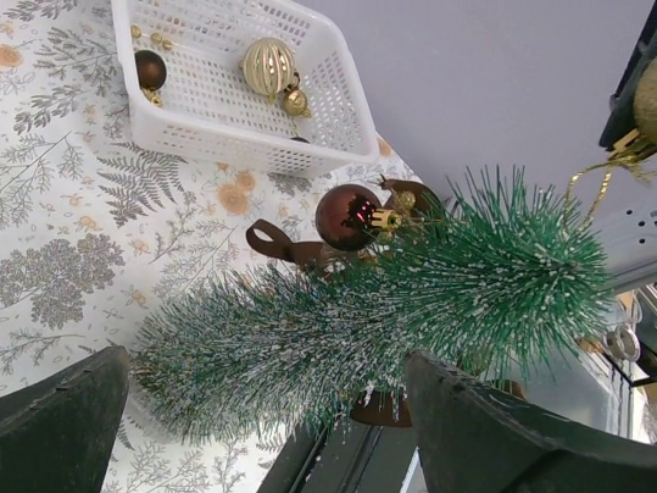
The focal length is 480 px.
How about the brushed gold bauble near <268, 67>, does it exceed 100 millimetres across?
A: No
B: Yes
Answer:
A
